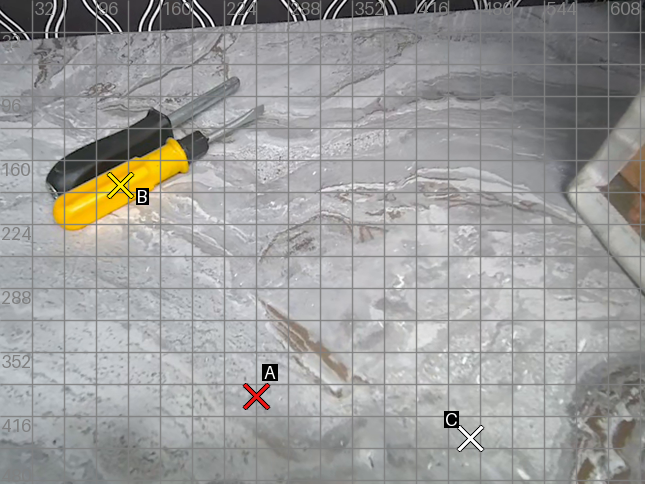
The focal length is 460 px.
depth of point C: 169 mm
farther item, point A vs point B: point B
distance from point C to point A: 79 mm
